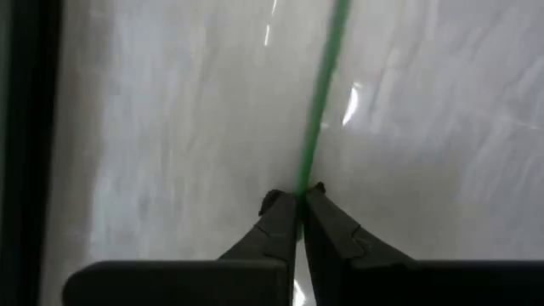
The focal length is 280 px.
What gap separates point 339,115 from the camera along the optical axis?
0.090 m

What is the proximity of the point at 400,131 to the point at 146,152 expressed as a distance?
87mm

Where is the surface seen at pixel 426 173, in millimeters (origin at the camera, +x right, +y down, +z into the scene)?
(55, 7, 98)

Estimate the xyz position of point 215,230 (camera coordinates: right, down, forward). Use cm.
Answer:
(-2.1, 2.7, 9.9)

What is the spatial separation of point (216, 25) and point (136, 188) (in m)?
0.060

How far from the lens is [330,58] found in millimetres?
85

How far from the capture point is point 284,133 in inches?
3.56

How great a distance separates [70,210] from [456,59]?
14.1 centimetres

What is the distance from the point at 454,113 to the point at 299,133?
5.5 centimetres

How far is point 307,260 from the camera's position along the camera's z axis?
0.306ft

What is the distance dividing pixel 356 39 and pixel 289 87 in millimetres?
25

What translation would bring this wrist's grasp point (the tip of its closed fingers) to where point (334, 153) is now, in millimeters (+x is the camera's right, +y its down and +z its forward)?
(10, -20, -17)

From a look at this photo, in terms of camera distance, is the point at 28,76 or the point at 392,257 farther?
the point at 28,76

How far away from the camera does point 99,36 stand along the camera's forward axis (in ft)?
0.277

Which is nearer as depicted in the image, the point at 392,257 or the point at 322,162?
the point at 392,257

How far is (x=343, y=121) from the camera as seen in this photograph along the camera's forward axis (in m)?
0.091

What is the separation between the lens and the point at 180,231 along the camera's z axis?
99mm

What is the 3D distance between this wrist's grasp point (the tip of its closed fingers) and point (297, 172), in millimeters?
20

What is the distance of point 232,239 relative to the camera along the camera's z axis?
0.328ft

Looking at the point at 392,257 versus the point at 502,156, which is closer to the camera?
the point at 392,257

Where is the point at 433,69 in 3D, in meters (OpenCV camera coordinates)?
(0.053, -0.029, 0.091)

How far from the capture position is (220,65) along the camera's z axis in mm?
88

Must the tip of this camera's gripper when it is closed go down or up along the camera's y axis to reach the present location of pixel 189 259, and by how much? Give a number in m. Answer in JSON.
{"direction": "down", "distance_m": 0.020}

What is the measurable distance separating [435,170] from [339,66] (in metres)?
0.052

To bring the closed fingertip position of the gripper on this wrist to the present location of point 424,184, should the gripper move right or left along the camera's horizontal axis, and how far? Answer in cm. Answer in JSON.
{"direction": "right", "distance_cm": 4.4}
